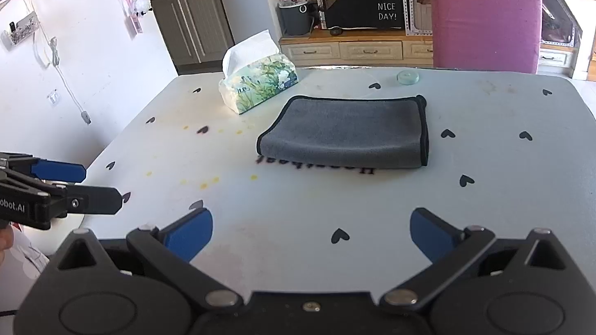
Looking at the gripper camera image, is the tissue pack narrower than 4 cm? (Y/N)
N
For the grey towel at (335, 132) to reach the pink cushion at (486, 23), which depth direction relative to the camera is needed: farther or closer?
farther
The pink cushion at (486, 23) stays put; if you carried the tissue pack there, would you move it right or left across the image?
right
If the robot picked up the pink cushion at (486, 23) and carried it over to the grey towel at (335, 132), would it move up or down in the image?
down
